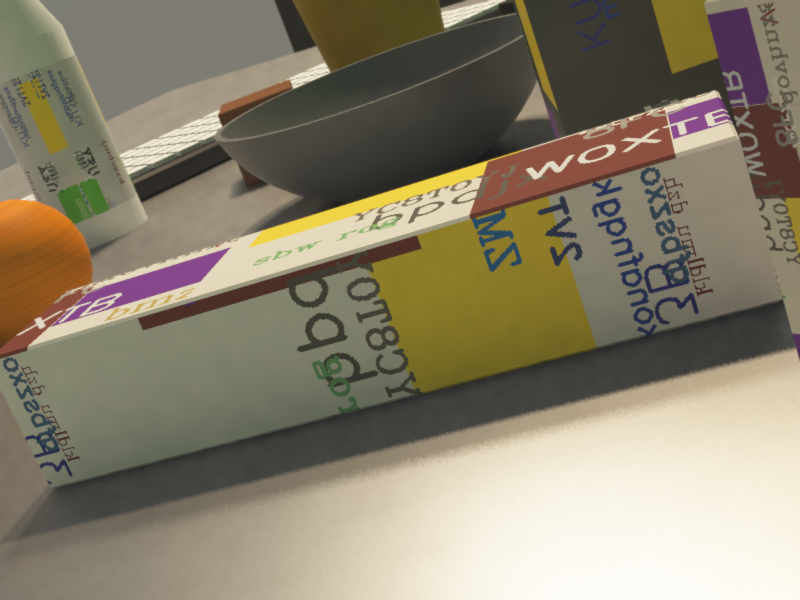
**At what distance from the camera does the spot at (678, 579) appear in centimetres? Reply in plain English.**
The distance between the lens and the spot at (678, 579) is 17.3 centimeters.

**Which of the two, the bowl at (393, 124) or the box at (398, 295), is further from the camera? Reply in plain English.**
In terms of distance to the camera, between the bowl at (393, 124) and the box at (398, 295) the larger belongs to the bowl.

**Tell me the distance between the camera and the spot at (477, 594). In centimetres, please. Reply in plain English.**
Relative to the camera, the spot at (477, 594) sits at a depth of 18.8 centimeters.

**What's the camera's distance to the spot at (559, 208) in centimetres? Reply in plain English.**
In camera coordinates, the spot at (559, 208) has a depth of 24.9 centimeters.

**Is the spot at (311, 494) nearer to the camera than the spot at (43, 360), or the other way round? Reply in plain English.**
Comparing the spot at (43, 360) with the spot at (311, 494), the nearer to the camera is the spot at (311, 494).

